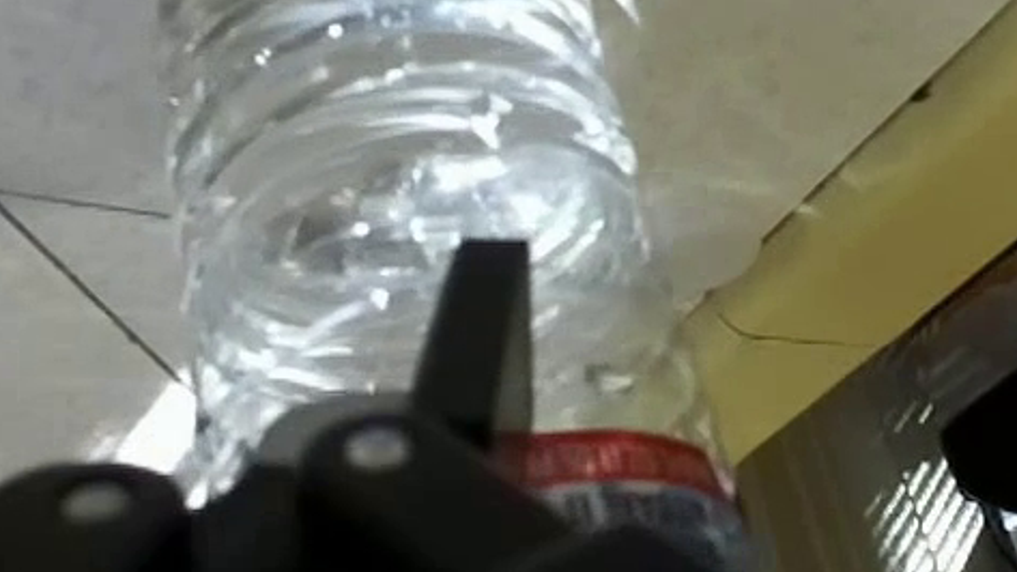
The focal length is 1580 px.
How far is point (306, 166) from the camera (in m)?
0.19
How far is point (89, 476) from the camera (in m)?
0.11
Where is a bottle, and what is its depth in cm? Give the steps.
Location: (394, 127)
Opposite edges: (177, 223), (636, 203)
Size in pixels = √((636 − 177)² + (223 − 203)²) = 459 px
Actual size ≈ 5.9 cm
Distance = focal length × actual size / size in pixels = 1580 × 5.9 / 459 = 20.3 cm
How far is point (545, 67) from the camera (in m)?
0.21
